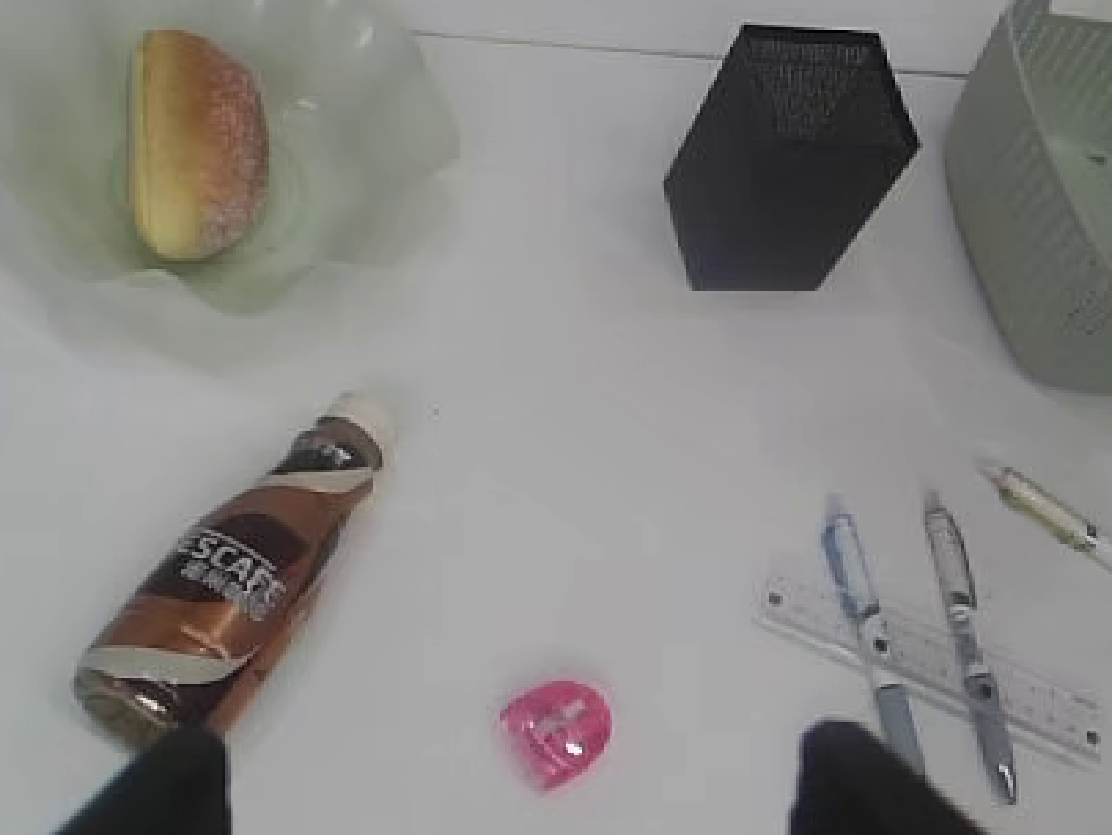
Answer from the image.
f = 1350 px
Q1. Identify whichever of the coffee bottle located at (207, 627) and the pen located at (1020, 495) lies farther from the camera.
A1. The pen

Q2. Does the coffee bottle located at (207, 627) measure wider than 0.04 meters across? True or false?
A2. True

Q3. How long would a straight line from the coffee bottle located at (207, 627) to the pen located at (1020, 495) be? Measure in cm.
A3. 39.8 centimeters

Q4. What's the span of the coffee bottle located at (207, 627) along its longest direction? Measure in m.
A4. 0.166 meters

